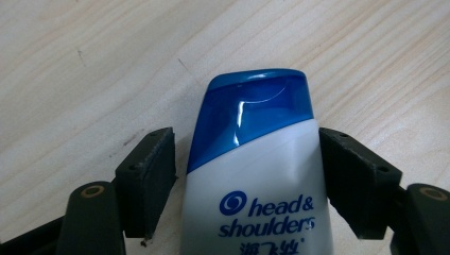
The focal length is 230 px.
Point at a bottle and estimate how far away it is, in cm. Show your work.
Position in the image: (260, 202)
Edge pixels: (188, 162), (322, 162)
Size in the image = 322 - 188 = 134 px
Physical size ≈ 4.7 cm
Distance from the camera = focal length * physical size / size in the image = 230 * 4.7 / 134 = 8.1 cm
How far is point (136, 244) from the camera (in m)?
0.107
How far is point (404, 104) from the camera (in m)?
0.121
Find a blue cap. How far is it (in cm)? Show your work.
Position in the image: (255, 108)
Edge pixels: (196, 127), (304, 79)
Size in the image = sqrt((304 - 196)^2 + (127 - 79)^2) = 118 px
Physical size ≈ 4.6 cm
Distance from the camera = focal length * physical size / size in the image = 230 * 4.6 / 118 = 9.0 cm
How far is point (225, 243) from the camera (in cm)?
7.8
